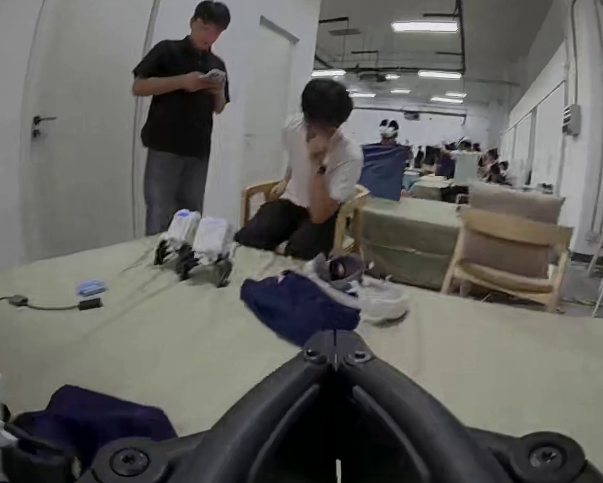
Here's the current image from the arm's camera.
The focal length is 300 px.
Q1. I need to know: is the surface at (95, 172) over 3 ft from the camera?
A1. Yes.

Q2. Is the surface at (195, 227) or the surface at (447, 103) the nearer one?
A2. The surface at (195, 227).

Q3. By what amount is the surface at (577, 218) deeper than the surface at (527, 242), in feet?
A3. 4.9 ft.

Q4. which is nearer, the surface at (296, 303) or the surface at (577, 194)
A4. The surface at (296, 303).

